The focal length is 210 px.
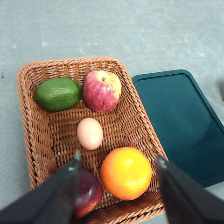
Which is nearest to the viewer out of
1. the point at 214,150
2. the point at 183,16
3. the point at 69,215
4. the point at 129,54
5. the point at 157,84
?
the point at 69,215

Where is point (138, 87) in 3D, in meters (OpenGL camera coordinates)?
(0.059, 0.055, -0.474)

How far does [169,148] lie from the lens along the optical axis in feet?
1.331

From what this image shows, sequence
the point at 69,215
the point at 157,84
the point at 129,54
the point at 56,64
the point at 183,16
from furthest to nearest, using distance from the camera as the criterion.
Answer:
the point at 183,16, the point at 129,54, the point at 157,84, the point at 56,64, the point at 69,215

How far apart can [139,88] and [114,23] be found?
234 mm

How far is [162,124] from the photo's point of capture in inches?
16.99

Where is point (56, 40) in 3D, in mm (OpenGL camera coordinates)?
(-134, 172, -518)

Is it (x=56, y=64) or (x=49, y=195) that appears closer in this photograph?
(x=49, y=195)

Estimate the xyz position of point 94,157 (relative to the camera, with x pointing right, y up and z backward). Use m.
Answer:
(-0.030, -0.078, -0.368)

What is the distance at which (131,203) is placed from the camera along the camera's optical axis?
0.316 meters

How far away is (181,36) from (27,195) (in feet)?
2.074

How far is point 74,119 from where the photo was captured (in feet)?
1.306

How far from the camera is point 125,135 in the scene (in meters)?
0.395

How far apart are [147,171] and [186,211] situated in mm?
231

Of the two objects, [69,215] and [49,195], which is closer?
[49,195]

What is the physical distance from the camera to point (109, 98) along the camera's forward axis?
1.214 feet

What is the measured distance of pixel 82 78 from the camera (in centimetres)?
43.3

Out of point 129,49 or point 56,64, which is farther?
point 129,49

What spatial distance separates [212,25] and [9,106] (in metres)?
0.636

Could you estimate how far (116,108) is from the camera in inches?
16.52

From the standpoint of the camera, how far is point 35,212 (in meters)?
0.074

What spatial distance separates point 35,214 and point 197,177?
370 millimetres

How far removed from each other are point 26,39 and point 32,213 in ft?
1.659
